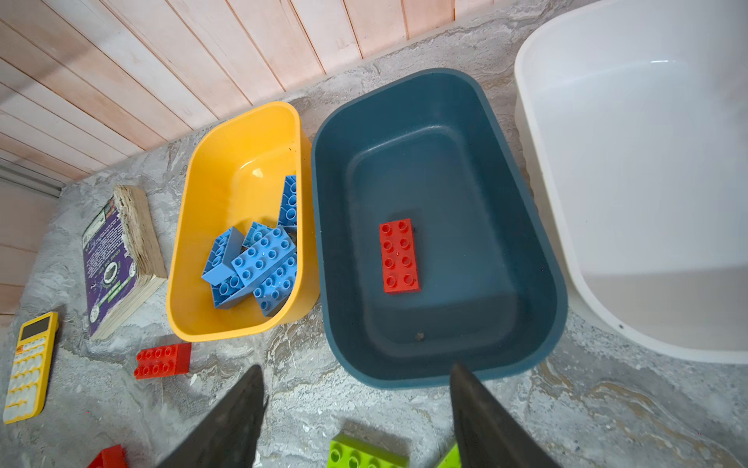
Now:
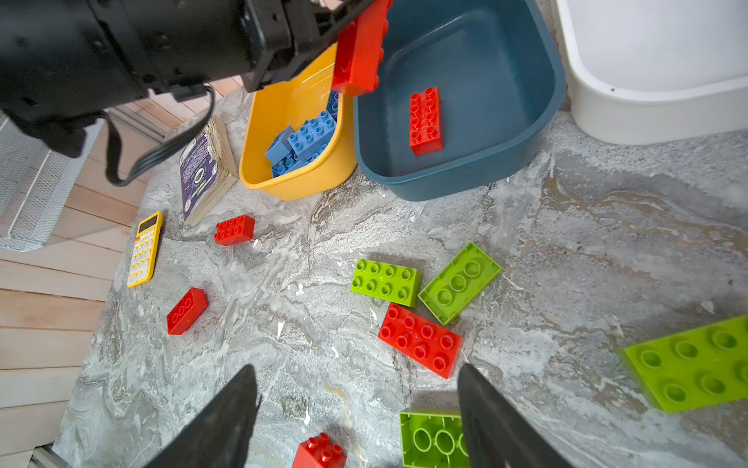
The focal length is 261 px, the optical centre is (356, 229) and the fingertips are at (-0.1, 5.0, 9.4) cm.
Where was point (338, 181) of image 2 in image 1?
[299, 315]
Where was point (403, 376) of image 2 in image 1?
out of view
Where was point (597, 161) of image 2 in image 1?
[583, 340]
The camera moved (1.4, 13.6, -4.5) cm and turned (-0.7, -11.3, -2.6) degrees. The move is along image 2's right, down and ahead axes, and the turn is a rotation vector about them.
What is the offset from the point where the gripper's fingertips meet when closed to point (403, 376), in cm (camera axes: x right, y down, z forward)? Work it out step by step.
In image 1: out of view, so can't triangulate
Depth by eye ≈ 22.8 cm
Right of the camera ≈ 4.2 cm
Down from the camera ≈ 12.1 cm
Offset = (right, down, depth) - fingertips = (4.2, 12.1, 22.8) - (-0.1, 5.0, 9.4) = (4.3, 7.1, 13.4) cm
Between the fingers? no
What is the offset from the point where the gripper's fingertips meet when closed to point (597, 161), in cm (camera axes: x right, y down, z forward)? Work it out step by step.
In image 1: (583, 340)
Lens distortion: small
Without the rotation = (583, 340) rotated by (0.7, 11.3, 2.6) degrees = (685, 375)
Parallax in y = 375 - 161 = 214 px
Pixels from centre = 375 - 229 = 146 px
Depth = (focal length × move down - pixels from centre × move ahead) / parallax = (261 × 13.6 - 146 × (-4.5)) / 214 = (3549.6 - (-657)) / 214 = 4206.6 / 214 = 19.7 cm
Right of the camera ≈ 18.3 cm
Down from the camera ≈ -4.8 cm
Offset = (right, down, depth) - fingertips = (18.3, -4.8, 19.7) - (-0.1, 5.0, 9.4) = (18.4, -9.8, 10.3) cm
Between the fingers? no
